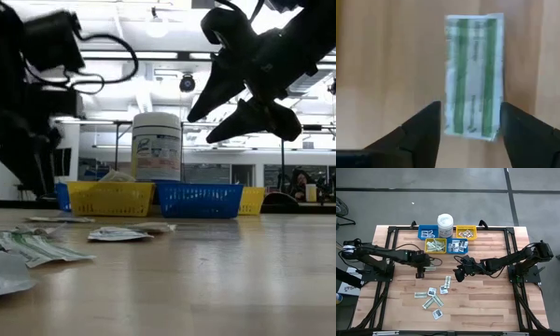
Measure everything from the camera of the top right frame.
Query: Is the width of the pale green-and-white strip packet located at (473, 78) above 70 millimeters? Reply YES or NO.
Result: NO
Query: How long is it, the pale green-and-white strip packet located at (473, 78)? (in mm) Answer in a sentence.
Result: The actual length of the pale green-and-white strip packet located at (473, 78) is close to 87 millimeters.
